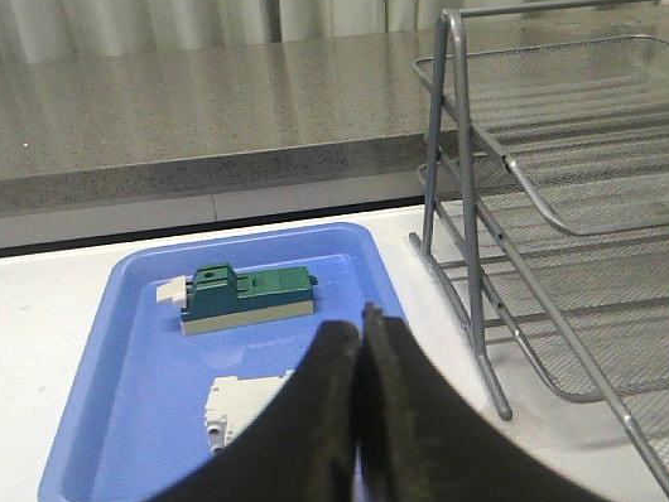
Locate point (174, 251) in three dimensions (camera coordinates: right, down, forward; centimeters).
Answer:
(-16.5, 0.0, 65.1)

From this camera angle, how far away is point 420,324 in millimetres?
566

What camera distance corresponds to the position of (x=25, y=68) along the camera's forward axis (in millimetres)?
1207

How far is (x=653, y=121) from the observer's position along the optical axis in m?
0.525

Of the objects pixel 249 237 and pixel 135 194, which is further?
pixel 135 194

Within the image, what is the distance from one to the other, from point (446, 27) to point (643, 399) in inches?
12.30

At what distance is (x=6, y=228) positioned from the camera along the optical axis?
0.725m

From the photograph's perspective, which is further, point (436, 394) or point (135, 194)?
point (135, 194)

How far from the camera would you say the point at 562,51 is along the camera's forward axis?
2.179 ft

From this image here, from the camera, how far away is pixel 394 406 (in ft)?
0.265

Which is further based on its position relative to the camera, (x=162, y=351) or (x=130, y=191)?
(x=130, y=191)

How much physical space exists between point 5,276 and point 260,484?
2.375ft

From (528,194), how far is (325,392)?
312 millimetres

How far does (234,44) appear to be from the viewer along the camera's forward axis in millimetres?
1365

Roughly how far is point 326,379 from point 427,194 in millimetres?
521

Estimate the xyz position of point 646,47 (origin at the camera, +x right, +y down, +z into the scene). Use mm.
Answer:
(339, -221, 653)

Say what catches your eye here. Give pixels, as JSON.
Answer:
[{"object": "rack", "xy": [559, 213]}]

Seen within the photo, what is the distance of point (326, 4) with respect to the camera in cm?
131.9
